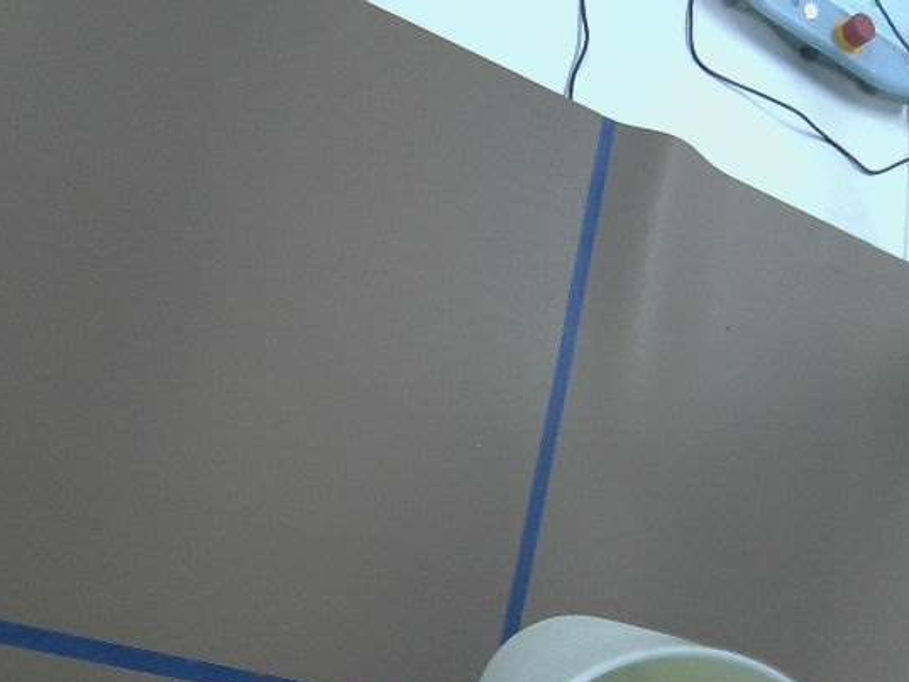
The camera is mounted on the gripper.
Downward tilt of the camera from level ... 58°
